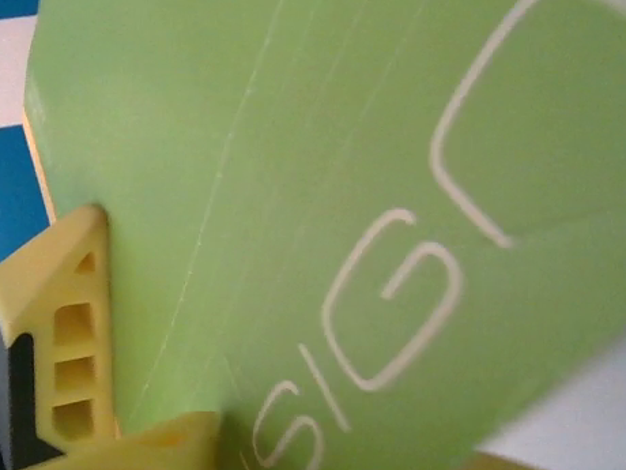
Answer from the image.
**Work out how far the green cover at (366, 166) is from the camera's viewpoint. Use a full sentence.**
Along the camera's viewing axis, the green cover at (366, 166) is 6.3 cm out.

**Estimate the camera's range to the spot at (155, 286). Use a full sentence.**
The spot at (155, 286) sits 11.4 cm from the camera.

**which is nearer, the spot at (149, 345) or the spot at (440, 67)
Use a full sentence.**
Of the spot at (149, 345) and the spot at (440, 67), the one in front from the camera's view is the spot at (440, 67).

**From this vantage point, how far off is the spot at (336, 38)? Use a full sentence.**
The z-distance from the camera to the spot at (336, 38) is 6.6 cm.

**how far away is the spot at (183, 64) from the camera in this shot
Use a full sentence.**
By my estimate, the spot at (183, 64) is 10.1 cm from the camera.

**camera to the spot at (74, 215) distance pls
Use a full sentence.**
The spot at (74, 215) appears at a camera distance of 14.0 cm.

